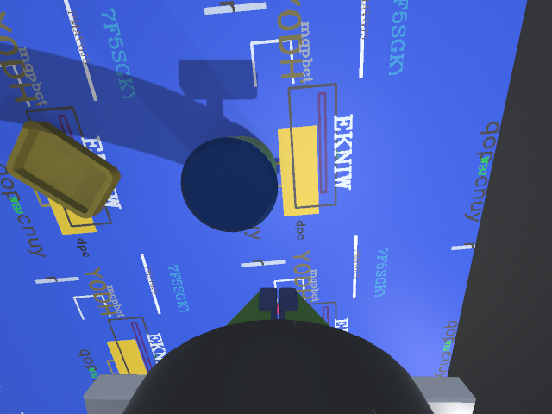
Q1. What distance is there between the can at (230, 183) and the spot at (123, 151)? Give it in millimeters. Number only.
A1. 182

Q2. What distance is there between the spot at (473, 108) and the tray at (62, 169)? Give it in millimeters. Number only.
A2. 484

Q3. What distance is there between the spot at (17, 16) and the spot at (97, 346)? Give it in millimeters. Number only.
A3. 430

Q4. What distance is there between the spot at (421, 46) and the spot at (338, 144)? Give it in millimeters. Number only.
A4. 127

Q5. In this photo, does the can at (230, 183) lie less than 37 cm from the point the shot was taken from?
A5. Yes

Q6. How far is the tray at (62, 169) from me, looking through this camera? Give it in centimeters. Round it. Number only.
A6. 27

